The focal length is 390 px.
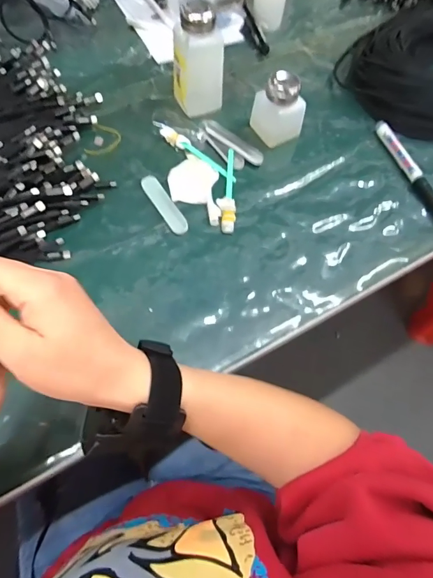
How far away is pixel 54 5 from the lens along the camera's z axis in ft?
1.974

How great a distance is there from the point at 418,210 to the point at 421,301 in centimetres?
90.0

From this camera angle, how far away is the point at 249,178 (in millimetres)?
486

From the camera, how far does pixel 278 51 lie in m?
0.609

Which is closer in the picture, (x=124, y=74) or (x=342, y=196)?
(x=342, y=196)

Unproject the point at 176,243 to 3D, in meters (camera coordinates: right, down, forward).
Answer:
(-0.045, -0.052, 0.439)

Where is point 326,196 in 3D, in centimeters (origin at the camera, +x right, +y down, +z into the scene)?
(13.9, -11.7, 48.1)

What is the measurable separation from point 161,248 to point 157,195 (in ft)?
0.234

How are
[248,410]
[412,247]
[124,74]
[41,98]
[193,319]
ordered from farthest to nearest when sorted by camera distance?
[124,74]
[41,98]
[412,247]
[193,319]
[248,410]

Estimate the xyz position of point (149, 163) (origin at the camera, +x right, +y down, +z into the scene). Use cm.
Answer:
(-8.5, -16.1, 49.0)

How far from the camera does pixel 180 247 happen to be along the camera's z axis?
437 mm

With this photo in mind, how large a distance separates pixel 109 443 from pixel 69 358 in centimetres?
8.7

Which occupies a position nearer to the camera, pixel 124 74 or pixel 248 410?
pixel 248 410

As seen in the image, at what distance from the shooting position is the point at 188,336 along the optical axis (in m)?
0.398

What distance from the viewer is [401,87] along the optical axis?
513mm

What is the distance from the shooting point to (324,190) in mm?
487

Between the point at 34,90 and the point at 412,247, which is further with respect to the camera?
the point at 34,90

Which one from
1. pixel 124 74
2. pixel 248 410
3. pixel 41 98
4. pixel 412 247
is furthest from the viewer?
pixel 124 74

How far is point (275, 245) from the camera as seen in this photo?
44.6cm

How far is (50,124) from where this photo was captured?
1.609 ft

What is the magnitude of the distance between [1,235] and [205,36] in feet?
1.050

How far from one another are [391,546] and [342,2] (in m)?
0.810

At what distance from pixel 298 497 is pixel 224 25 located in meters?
0.655
